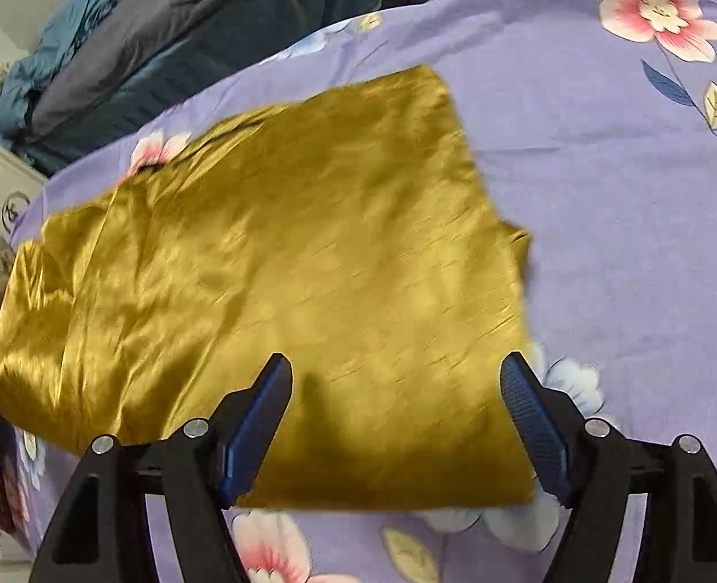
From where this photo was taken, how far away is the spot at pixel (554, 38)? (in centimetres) Maybe 22.2 centimetres.
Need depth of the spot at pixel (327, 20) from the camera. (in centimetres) About 68.0 centimetres from the camera.
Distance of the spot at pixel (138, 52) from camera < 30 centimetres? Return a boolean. false
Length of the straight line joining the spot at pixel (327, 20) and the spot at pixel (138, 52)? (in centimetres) Around 52.0 centimetres.
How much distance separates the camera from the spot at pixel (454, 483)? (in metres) The camera is 0.123 metres from the spot at pixel (454, 483).
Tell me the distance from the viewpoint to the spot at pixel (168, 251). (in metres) Estimated at 0.205 metres.
